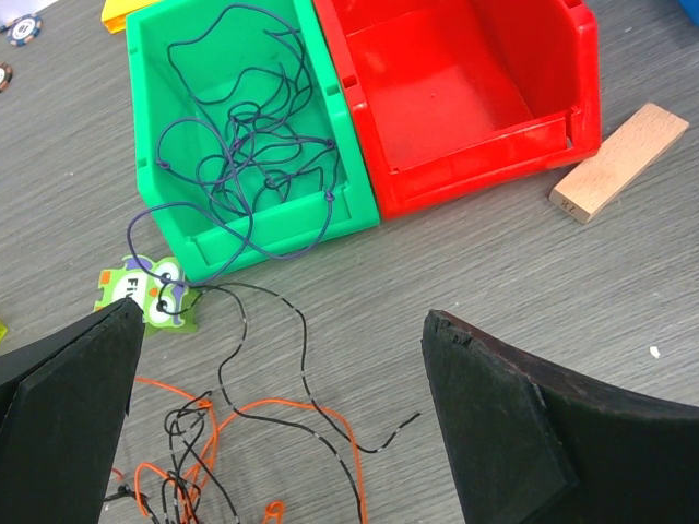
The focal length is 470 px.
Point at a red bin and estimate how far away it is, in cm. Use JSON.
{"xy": [484, 109], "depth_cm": 30.4}
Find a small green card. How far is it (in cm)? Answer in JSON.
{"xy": [146, 293], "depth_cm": 30.6}
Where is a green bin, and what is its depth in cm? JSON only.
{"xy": [156, 98], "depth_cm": 29.7}
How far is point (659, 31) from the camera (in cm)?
29.1
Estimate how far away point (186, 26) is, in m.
0.315
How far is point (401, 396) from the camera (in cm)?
25.9
